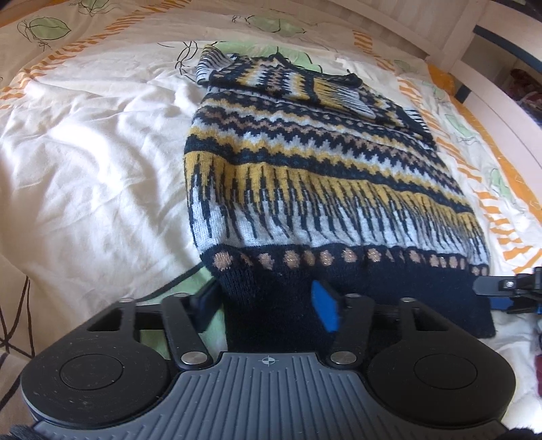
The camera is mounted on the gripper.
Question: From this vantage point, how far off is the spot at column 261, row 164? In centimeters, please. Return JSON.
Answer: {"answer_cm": 20.6}

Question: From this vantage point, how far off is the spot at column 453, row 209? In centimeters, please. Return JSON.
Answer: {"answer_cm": 26.8}

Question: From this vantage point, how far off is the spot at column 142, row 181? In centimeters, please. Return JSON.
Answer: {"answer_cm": 16.5}

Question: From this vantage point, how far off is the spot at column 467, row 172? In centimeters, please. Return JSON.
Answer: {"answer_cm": 37.5}

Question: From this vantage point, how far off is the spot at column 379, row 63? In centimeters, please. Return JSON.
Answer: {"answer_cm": 70.7}

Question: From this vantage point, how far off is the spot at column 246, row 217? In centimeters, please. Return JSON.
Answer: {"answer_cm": 16.9}

